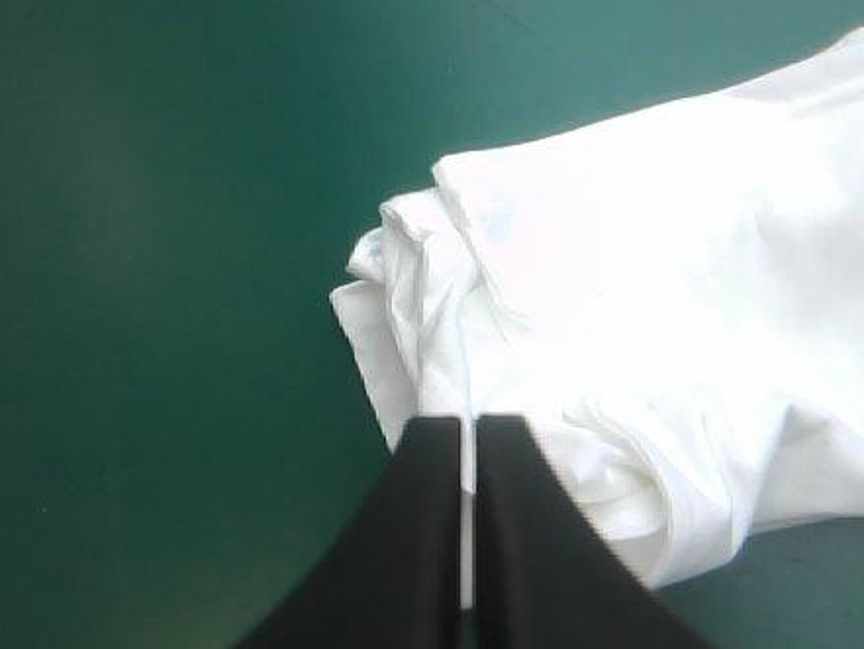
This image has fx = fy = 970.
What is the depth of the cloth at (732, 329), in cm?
36.4
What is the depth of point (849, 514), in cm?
33.8
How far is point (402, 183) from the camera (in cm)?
42.3
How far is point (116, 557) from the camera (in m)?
0.402
